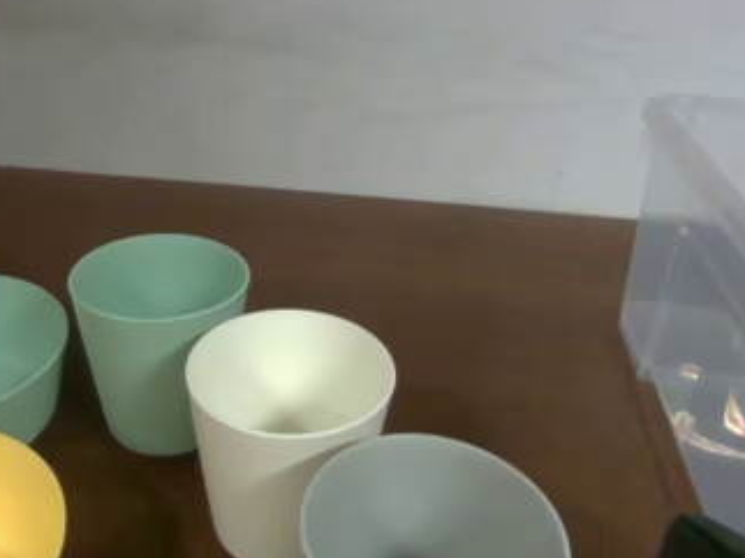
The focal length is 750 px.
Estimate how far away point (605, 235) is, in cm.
58.0
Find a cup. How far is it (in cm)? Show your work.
Pixel: (156, 288)
Opposite edges: (109, 426), (177, 235)
Size in pixels = sqrt((177 - 109)**2 + (426 - 235)**2) = 203 px
Real size ~ 9.6 cm
Distance = focal length * real size / size in pixels = 750 * 9.6 / 203 = 35.5 cm
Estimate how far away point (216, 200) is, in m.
0.60
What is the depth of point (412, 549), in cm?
26.5
